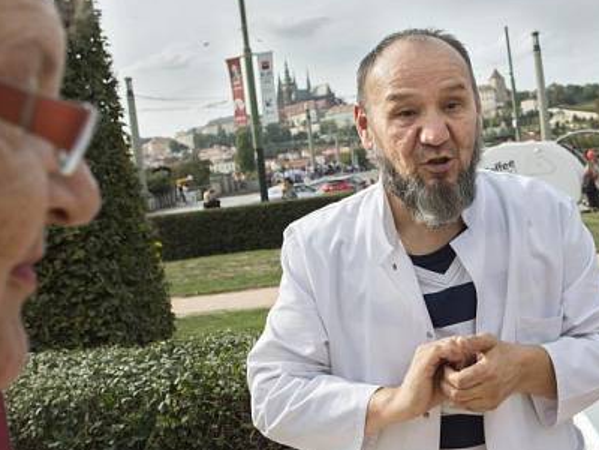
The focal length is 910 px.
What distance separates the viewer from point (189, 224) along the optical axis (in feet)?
85.5

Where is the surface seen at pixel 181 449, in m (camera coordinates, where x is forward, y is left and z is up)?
(4.53, 0.58, -1.11)

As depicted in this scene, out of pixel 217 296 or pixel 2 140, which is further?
pixel 217 296

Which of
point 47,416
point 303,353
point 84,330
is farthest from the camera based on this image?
point 84,330

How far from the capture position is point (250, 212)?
2569 centimetres

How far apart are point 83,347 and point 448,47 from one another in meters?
4.23

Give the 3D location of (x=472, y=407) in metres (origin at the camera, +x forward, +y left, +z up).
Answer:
(2.86, -0.56, -0.59)

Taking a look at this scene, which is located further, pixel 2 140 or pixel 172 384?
pixel 172 384

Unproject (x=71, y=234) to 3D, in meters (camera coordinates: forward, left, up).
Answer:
(6.78, 1.64, -0.08)

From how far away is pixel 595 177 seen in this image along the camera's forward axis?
2731 centimetres

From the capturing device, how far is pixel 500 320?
3153mm

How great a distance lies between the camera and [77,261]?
675 centimetres

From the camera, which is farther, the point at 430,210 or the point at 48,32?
the point at 430,210

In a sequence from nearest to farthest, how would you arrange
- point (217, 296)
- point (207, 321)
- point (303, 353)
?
point (303, 353), point (207, 321), point (217, 296)

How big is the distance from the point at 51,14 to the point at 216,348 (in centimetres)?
414

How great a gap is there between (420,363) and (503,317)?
470 millimetres

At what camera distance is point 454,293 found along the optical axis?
3203 millimetres

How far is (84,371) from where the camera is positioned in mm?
4978

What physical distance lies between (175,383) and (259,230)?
21252 mm

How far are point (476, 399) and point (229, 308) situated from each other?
11926mm

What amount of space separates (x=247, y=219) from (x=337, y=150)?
51317 mm

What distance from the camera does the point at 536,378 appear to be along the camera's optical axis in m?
2.93

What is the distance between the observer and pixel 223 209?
26.3m
